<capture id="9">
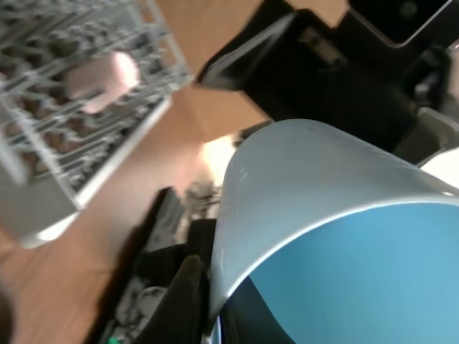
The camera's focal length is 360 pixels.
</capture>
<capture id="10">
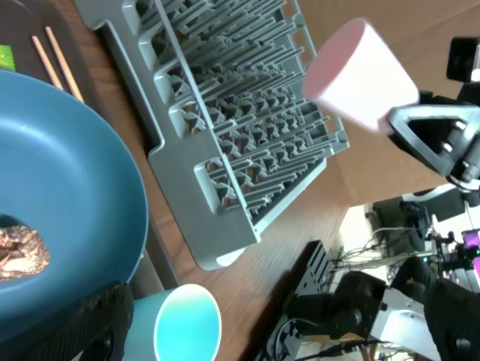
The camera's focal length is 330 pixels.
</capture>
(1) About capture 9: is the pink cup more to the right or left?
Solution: left
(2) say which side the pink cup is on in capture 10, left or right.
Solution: right
